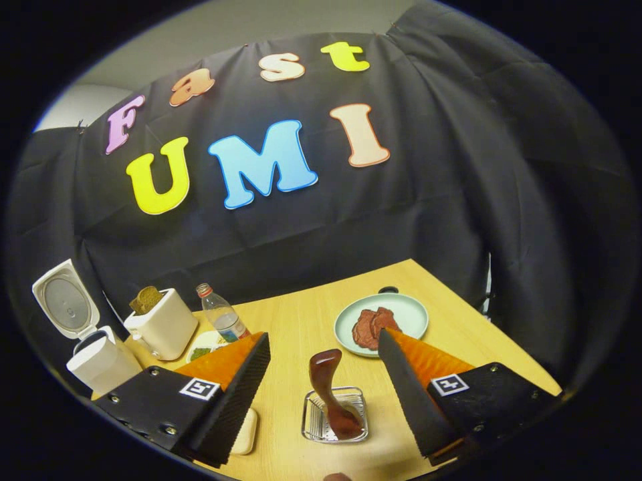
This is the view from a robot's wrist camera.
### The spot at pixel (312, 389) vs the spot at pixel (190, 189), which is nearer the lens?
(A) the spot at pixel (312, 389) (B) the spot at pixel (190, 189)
A

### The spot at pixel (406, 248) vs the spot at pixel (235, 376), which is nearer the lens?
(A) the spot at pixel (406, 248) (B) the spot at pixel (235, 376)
B

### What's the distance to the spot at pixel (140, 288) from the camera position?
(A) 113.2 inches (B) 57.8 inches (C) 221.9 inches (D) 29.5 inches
D

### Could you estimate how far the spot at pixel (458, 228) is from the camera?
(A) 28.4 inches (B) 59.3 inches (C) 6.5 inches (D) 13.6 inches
A

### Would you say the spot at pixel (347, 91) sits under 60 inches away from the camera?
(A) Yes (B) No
A

